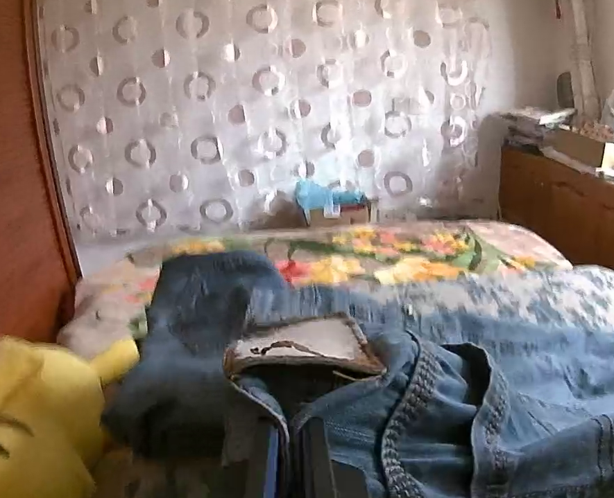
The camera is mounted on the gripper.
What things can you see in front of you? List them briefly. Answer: Denim clothes, yellow plush toy, floral bedding, patterned curtain, wooden cabinet, box with blue item
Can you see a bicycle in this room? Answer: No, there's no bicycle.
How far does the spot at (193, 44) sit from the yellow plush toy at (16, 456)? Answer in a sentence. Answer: A straight line from the yellow plush toy at (16, 456) to the spot at (193, 44) would be 1.83 m long.
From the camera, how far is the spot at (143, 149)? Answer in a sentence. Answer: The depth of the spot at (143, 149) is 1.86 m.
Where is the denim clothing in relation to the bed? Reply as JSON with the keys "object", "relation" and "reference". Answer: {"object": "denim clothing", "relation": "on", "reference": "bed"}
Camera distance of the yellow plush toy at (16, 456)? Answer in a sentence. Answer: The yellow plush toy at (16, 456) is at a depth of 0.33 m.
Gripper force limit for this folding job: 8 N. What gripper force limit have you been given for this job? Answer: My gripper force limit for this job is 8 N.
